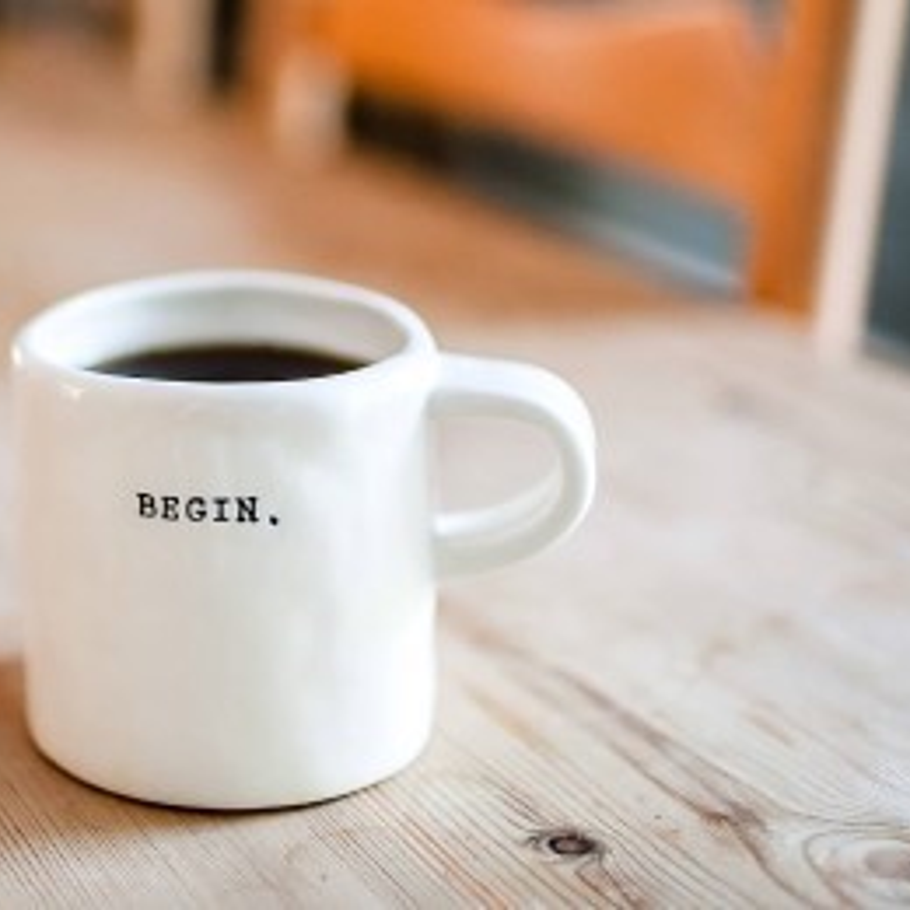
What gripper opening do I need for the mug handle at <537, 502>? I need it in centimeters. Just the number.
3.5
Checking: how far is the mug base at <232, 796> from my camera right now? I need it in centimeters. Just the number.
64.6
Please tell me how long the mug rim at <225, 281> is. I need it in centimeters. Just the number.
8.4
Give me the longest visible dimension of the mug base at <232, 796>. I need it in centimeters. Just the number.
7.7
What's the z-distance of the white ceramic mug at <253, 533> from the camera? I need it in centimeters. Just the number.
62.4
